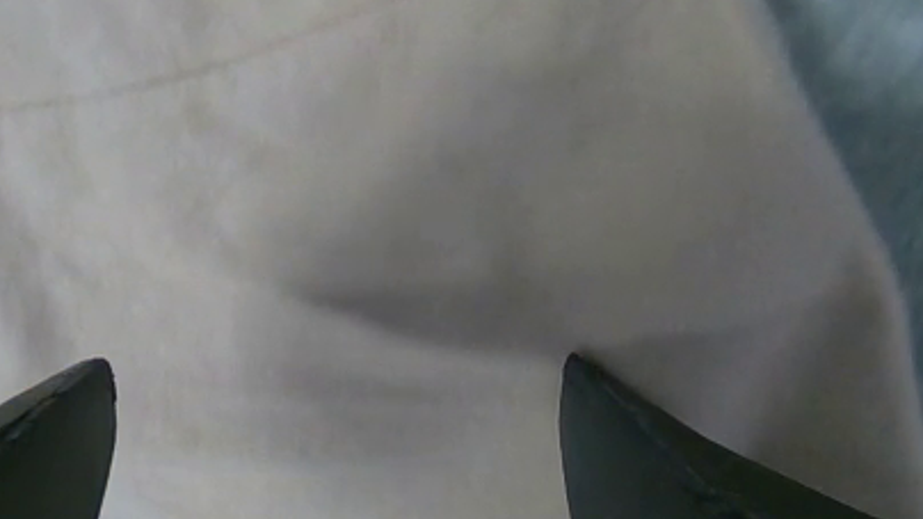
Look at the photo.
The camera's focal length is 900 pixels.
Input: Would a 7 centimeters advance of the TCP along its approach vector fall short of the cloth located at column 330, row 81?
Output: No.
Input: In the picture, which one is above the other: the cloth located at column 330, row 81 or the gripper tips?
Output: The cloth located at column 330, row 81.
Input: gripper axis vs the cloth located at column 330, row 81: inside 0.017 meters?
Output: No.
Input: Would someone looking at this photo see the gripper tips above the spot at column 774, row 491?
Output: Yes.
